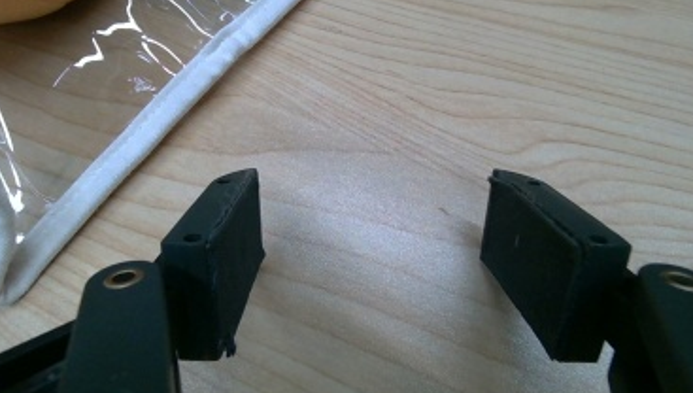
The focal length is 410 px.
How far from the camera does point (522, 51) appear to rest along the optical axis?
13.9 cm

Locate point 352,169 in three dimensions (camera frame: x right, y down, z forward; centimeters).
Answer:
(0.2, -0.8, 12.0)

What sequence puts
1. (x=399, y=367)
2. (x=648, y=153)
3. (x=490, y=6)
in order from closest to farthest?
(x=399, y=367) < (x=648, y=153) < (x=490, y=6)

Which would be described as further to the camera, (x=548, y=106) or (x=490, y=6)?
(x=490, y=6)

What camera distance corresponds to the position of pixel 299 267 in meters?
0.107

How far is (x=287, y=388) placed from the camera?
0.094 m

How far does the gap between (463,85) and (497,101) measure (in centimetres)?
1.2

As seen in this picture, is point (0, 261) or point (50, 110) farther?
point (50, 110)

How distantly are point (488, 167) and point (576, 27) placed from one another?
69 mm

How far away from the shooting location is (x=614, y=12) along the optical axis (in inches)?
5.74

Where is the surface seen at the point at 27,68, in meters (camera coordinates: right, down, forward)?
(-0.116, -0.046, 0.145)

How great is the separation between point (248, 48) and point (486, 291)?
0.354 ft

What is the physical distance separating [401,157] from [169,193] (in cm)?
6.9

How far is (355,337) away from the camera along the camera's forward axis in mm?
99

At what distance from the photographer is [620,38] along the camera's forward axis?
140mm

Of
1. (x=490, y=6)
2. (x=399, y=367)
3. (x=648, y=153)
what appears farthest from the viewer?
(x=490, y=6)

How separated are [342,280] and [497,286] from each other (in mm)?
38

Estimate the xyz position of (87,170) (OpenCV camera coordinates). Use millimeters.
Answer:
(-75, -7, 117)

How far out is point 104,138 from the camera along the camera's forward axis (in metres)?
0.129

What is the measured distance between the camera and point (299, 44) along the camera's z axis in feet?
0.477

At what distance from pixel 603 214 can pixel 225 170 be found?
0.106 metres

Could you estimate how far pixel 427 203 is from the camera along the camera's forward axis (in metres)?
0.114
